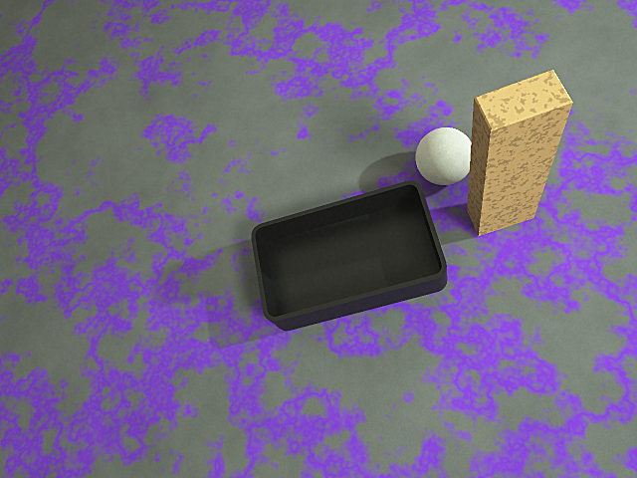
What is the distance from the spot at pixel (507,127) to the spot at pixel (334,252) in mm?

164

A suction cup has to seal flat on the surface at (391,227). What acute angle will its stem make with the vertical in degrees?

0

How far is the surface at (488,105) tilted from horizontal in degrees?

0

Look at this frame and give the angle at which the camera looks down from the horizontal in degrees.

64

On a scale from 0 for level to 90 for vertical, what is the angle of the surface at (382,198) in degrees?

90

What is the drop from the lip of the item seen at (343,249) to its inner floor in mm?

26

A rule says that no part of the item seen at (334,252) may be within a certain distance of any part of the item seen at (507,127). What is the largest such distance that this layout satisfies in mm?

27

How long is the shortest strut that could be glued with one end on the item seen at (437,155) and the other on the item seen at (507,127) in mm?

16

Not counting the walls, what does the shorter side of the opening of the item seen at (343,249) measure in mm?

66

